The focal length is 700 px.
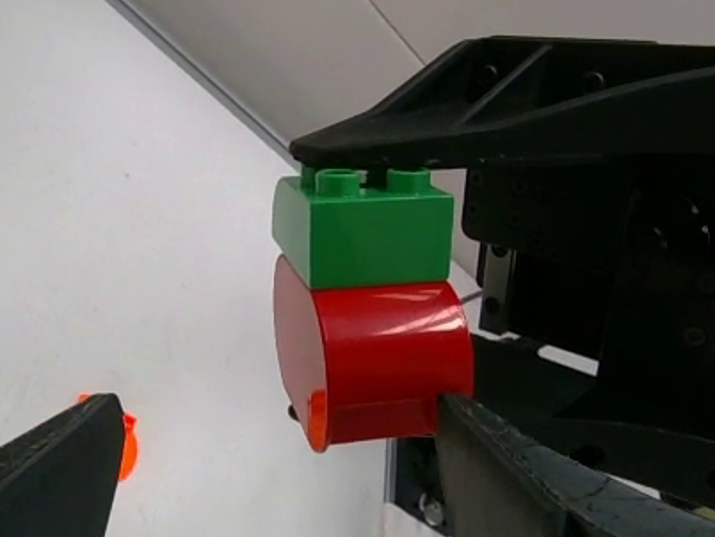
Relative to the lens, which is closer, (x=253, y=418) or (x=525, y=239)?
(x=525, y=239)

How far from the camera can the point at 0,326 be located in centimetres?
38.4

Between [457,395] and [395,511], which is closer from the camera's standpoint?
[457,395]

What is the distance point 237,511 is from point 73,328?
16.1cm

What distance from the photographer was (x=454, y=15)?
2.339ft

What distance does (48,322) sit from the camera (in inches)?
16.18

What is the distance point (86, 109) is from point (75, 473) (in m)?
0.477

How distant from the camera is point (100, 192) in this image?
50.0cm

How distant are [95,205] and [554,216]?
373mm

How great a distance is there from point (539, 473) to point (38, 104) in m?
0.499

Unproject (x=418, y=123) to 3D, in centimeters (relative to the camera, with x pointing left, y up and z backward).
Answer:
(-1.4, 3.4, -16.9)

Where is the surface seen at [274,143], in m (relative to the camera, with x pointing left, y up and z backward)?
(0.087, 0.129, -0.731)

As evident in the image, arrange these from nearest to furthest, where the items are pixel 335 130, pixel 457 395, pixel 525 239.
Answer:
pixel 457 395
pixel 335 130
pixel 525 239

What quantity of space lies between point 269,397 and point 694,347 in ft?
1.249

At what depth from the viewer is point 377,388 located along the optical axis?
14.2 centimetres

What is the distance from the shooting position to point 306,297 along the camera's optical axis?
151mm

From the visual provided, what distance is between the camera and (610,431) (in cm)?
18.4

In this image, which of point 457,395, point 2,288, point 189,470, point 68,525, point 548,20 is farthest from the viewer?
point 548,20

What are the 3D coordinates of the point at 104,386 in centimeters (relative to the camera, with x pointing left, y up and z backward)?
(15.8, -7.3, -41.8)

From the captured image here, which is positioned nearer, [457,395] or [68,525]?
[68,525]

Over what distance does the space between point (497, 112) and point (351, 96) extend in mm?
615

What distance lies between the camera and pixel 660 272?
0.192 metres

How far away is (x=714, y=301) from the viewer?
18.6 centimetres
